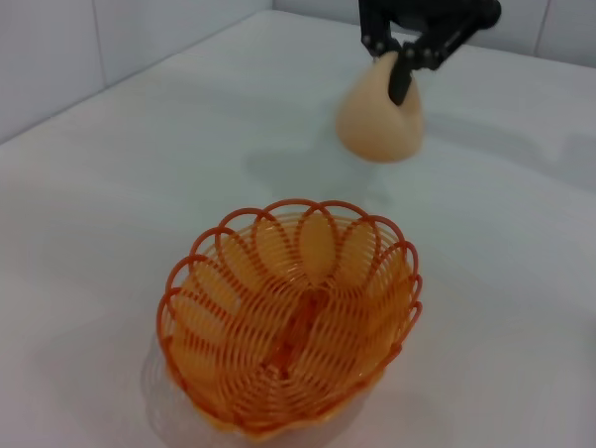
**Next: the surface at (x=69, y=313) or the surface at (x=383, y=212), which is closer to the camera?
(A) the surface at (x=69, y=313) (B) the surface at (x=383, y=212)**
A

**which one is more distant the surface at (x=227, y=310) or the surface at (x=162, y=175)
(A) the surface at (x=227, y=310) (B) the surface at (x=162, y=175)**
B

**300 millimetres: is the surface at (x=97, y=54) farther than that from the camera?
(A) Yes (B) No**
A

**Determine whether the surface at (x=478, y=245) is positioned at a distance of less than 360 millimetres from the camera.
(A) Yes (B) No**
B

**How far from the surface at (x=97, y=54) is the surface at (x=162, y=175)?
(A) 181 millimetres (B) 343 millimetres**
A

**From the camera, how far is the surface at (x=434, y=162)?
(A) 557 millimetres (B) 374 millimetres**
A

